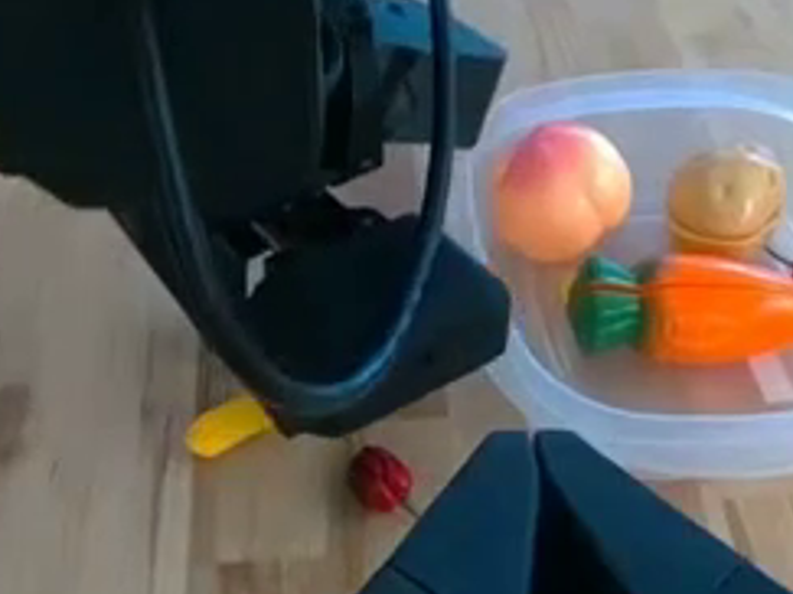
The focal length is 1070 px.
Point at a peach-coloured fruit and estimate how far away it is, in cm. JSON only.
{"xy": [559, 190], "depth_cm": 39.6}
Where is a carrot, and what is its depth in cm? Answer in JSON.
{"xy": [713, 308], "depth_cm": 36.3}
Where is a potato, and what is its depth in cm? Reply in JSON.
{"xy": [722, 194], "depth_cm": 38.9}
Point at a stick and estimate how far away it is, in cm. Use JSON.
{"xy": [230, 429], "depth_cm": 34.9}
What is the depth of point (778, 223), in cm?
43.4
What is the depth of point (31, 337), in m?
0.380
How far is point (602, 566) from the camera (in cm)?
7.7
